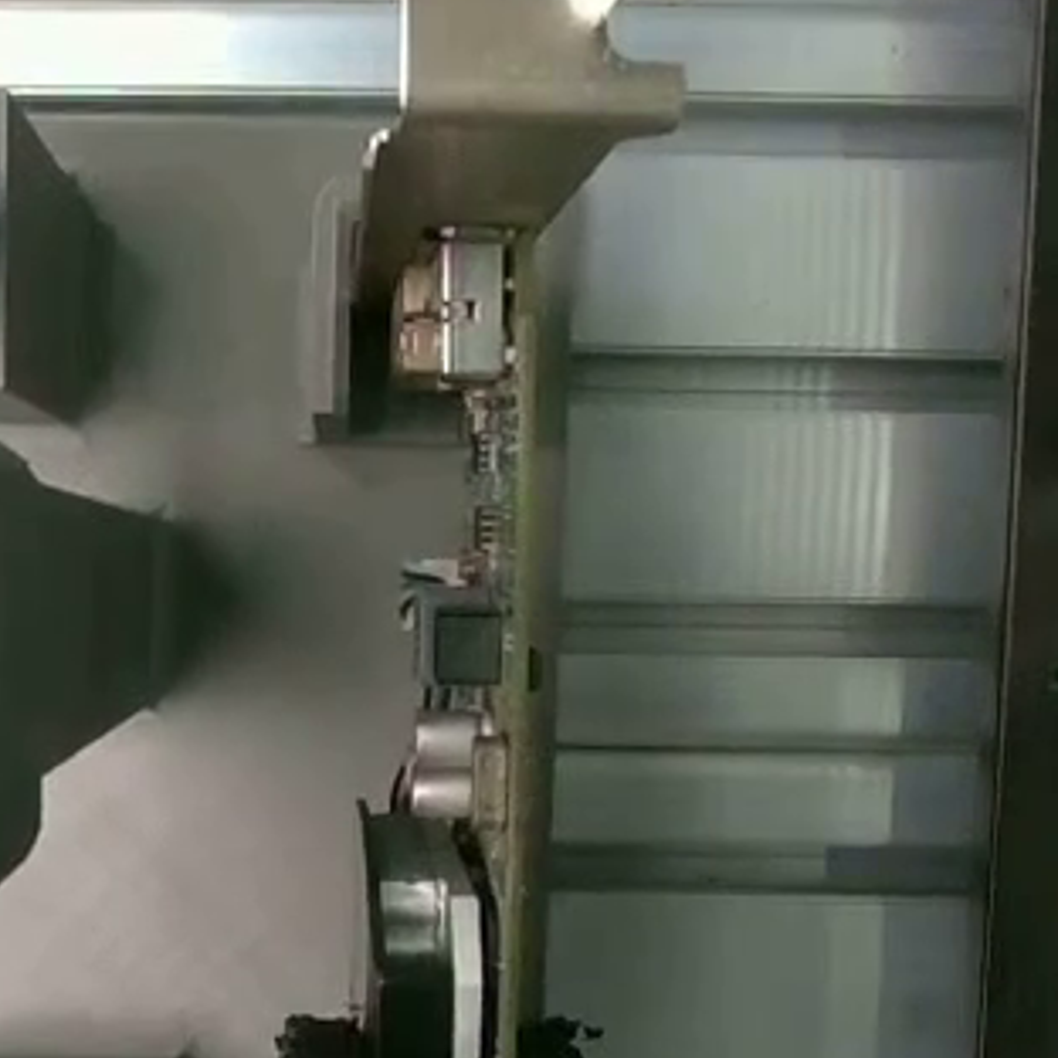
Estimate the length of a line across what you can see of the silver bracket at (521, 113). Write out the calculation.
Real size ~ 1.9 cm
Edges: (401, 107), (679, 121)
Size in the image = sqrt((679 - 401)**2 + (121 - 107)**2) = 278 px
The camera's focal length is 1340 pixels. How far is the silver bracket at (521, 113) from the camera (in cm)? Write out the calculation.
Depth = focal length * real size / size in the image = 1340 * 1.9 / 278 = 9.2 cm
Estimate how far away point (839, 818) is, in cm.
21.9
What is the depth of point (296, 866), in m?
0.215
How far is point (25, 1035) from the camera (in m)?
0.218
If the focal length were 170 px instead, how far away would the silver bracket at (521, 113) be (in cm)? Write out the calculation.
Depth = focal length * real size / size in the image = 170 * 1.9 / 278 = 1.2 cm
